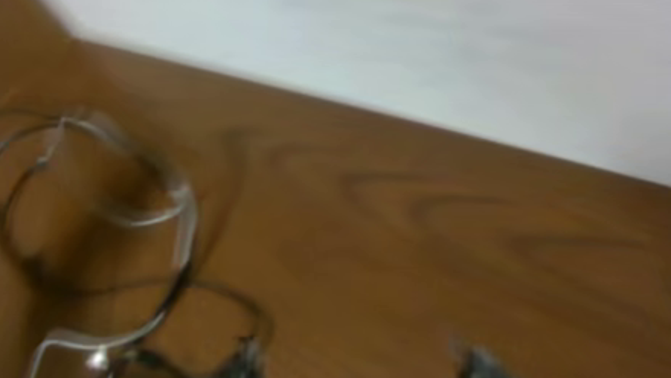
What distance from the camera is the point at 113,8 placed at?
0.710m

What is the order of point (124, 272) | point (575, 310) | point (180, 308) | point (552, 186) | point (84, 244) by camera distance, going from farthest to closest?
point (84, 244), point (124, 272), point (180, 308), point (552, 186), point (575, 310)

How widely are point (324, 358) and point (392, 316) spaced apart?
0.075 meters

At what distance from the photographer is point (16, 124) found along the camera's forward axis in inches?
35.06

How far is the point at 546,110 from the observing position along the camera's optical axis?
0.445m

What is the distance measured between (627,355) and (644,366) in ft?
0.042

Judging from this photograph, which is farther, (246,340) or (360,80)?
(360,80)

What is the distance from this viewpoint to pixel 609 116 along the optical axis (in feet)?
1.359

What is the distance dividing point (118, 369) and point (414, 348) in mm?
317

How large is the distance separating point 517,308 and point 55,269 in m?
0.565

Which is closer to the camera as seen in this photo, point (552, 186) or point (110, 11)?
point (552, 186)

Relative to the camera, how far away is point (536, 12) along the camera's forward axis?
0.374m

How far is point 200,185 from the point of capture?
64.0 cm

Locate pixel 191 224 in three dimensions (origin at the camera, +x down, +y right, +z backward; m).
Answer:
(0.044, -0.175, -0.605)

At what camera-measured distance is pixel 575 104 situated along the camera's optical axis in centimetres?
42.2

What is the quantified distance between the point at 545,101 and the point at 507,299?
17.8cm

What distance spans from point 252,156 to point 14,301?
1.169ft

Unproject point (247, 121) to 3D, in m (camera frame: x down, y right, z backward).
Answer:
(-0.091, -0.119, -0.683)

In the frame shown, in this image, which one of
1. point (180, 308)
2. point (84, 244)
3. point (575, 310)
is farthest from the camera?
point (84, 244)

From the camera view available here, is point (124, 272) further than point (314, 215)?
Yes

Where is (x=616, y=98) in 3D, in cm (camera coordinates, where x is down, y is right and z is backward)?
(-7.3, 22.6, -39.5)

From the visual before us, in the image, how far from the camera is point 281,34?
0.557 meters

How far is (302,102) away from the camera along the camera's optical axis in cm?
66.9
